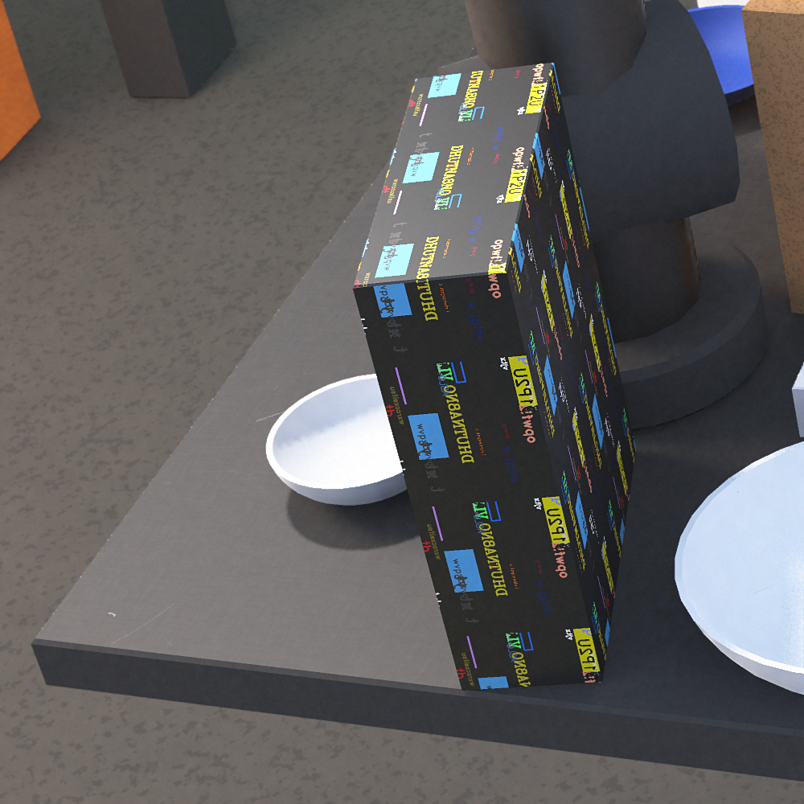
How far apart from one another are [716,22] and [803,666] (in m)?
0.561

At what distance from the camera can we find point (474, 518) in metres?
1.143

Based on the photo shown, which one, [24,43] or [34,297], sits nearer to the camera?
[34,297]

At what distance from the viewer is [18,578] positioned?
2772mm

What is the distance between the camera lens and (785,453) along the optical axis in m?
1.211

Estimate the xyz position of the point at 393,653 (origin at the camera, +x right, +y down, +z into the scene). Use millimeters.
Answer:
(-4, 111, 1232)

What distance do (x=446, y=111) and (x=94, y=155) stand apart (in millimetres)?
2337

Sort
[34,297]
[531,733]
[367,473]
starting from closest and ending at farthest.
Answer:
[531,733], [367,473], [34,297]

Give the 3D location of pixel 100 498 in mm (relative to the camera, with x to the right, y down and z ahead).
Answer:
(-309, 99, 2855)

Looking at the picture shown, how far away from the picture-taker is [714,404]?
133.2cm

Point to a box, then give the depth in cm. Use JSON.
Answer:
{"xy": [501, 376], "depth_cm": 109.8}

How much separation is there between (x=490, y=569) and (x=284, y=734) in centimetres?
135.7

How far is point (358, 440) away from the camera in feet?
4.481

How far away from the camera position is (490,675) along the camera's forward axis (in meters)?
1.192

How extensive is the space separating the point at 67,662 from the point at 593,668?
0.865 feet

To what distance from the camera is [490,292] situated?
107.5cm

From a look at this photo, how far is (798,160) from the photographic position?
4.341 ft

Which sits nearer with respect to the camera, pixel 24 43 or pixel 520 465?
pixel 520 465
